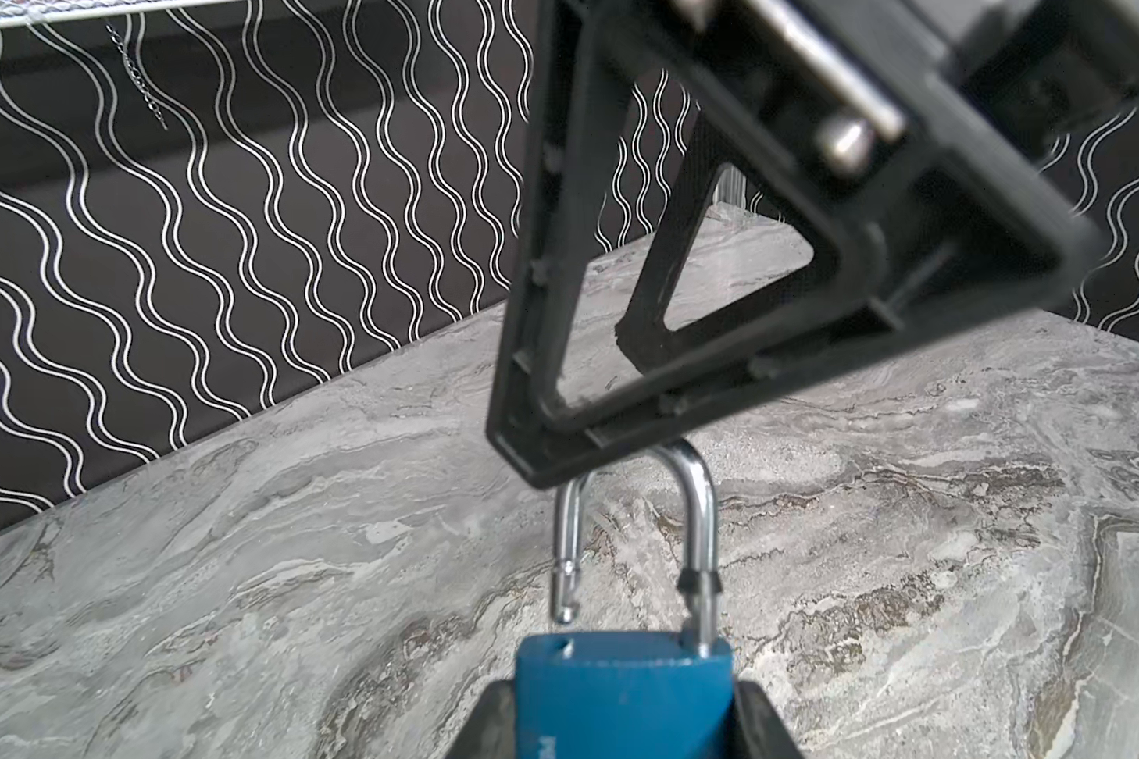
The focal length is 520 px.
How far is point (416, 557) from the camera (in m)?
0.39
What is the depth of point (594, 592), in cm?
35.8
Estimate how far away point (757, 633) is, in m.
0.33
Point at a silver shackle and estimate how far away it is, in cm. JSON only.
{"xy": [562, 590], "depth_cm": 9.6}
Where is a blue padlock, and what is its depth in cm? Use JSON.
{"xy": [624, 697], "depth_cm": 8.5}
